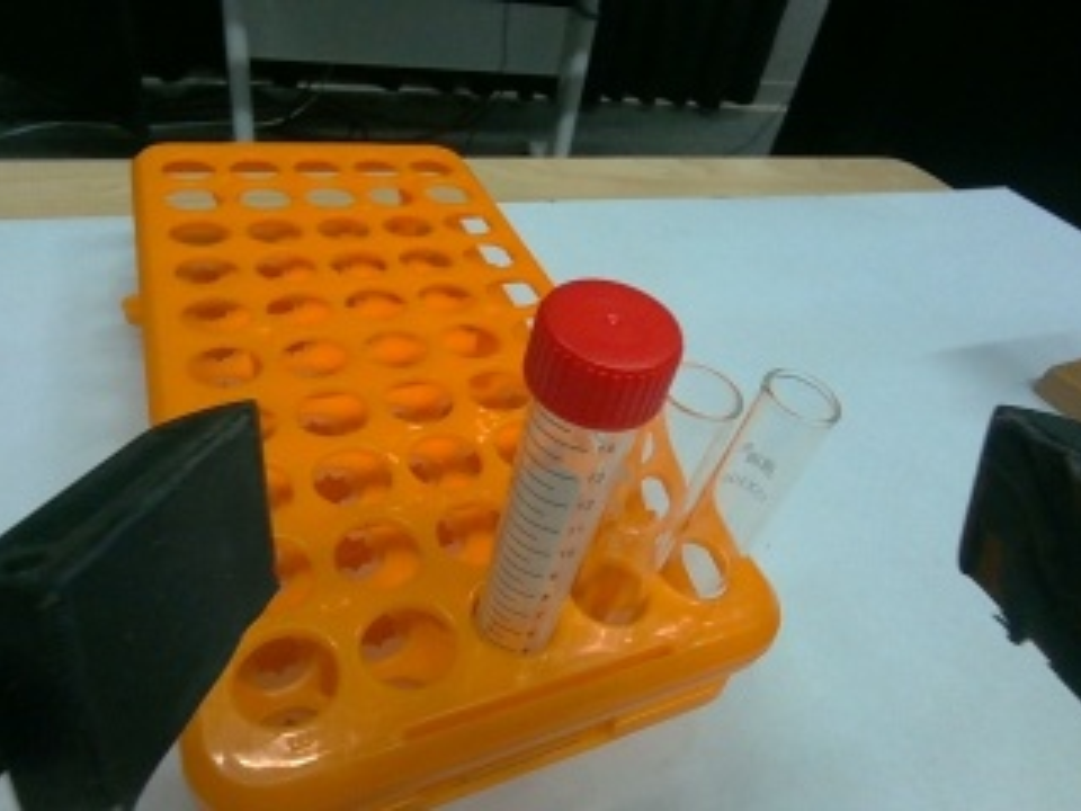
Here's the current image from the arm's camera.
To slide the orange perforated rack at pixel (346,282) away from the centre of the photo, which side of it should you push on, right or left?
right
If the two vertical halves of the frame changed places, would the part of the orange perforated rack at pixel (346,282) be found to the right of the centre line?
yes
